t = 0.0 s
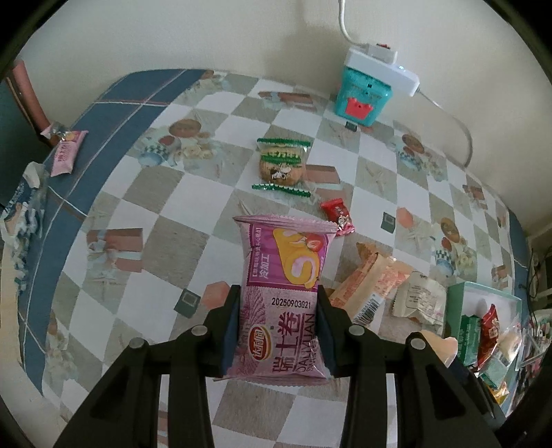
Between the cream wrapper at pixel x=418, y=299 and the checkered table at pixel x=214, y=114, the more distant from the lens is the checkered table.
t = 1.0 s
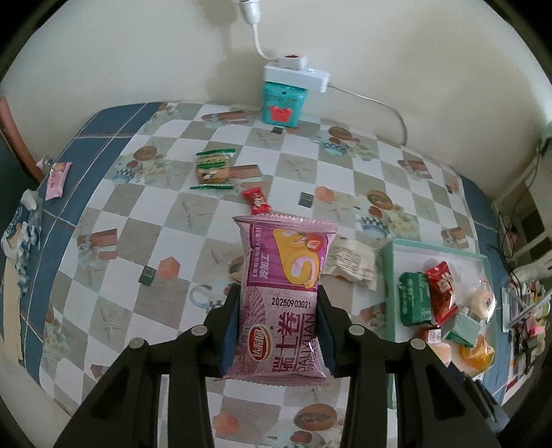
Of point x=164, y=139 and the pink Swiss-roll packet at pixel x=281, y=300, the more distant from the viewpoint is point x=164, y=139.
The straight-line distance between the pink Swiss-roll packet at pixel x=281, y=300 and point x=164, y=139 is forty centimetres.
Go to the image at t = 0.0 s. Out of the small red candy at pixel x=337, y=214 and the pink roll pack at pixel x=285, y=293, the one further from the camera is the small red candy.
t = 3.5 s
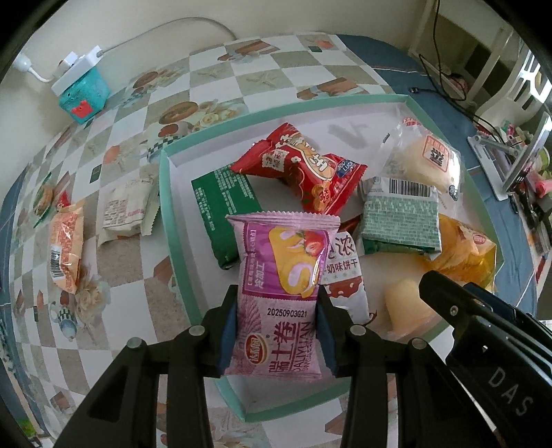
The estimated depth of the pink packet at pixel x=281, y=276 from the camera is ten centimetres.
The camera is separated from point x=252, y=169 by fifteen centimetres.
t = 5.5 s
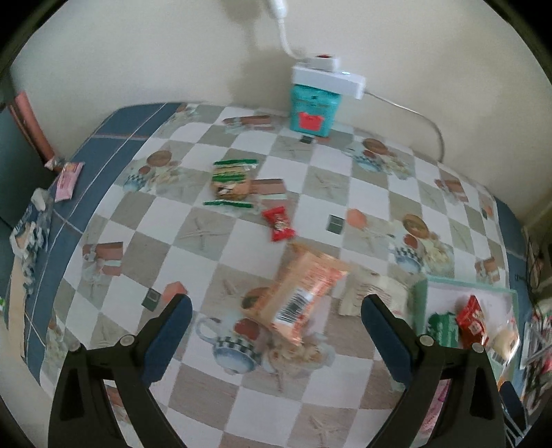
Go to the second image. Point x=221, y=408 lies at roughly seventeen centimetres from the camera.
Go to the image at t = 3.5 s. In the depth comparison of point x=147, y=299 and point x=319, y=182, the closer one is point x=319, y=182.
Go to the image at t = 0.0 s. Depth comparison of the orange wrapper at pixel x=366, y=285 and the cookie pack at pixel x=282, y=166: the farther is the cookie pack.
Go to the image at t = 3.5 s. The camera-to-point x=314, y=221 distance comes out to eleven centimetres.
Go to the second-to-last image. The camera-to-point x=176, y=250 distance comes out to fourteen centimetres.
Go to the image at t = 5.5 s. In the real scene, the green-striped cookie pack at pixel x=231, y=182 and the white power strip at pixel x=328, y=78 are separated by twenty-two centimetres, point to point.
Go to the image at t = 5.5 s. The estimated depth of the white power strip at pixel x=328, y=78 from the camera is twenty-five centimetres.
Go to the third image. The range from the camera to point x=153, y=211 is sixteen centimetres.
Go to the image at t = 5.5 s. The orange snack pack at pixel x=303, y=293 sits eighteen centimetres from the camera.
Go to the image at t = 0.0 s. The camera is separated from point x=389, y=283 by seventeen centimetres.
